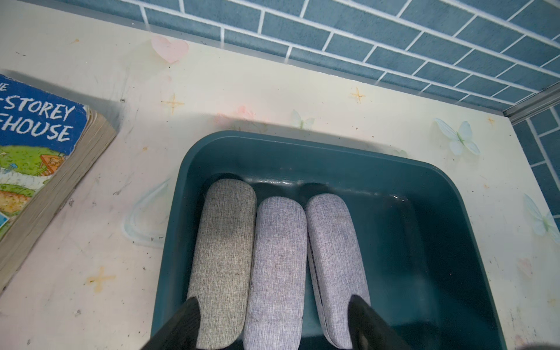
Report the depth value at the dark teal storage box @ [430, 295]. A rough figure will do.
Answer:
27 cm
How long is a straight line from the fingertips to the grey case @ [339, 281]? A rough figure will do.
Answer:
14 cm
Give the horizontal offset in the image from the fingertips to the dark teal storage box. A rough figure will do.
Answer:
22 cm to the right
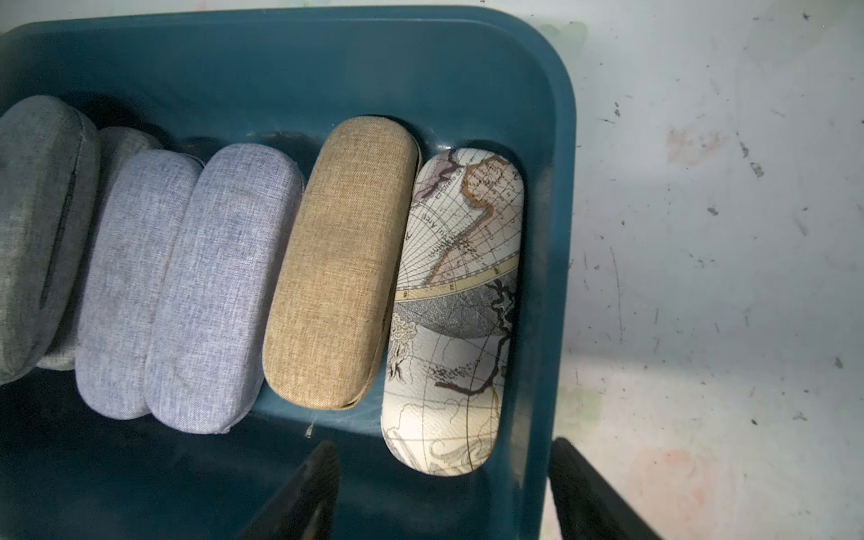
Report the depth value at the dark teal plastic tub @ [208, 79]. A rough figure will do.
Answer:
19 cm
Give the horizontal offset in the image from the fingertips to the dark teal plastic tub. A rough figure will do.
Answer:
14 cm to the left
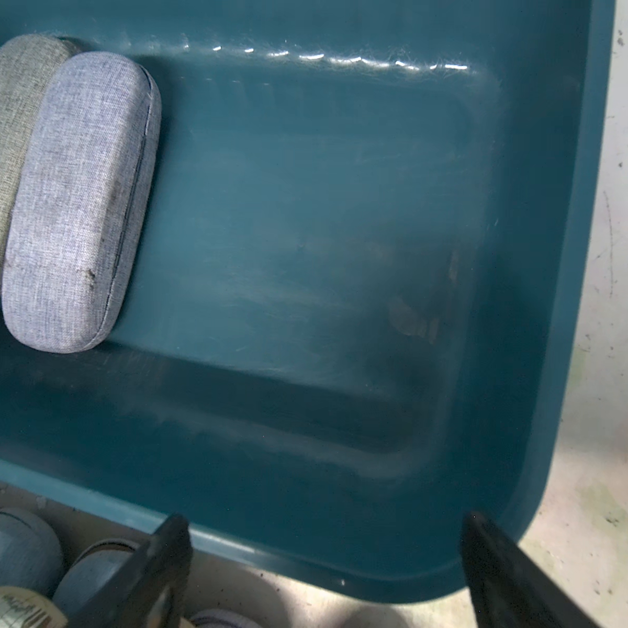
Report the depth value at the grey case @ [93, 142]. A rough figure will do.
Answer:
19 cm
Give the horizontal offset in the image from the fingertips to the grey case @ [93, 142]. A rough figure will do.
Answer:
12 cm to the left
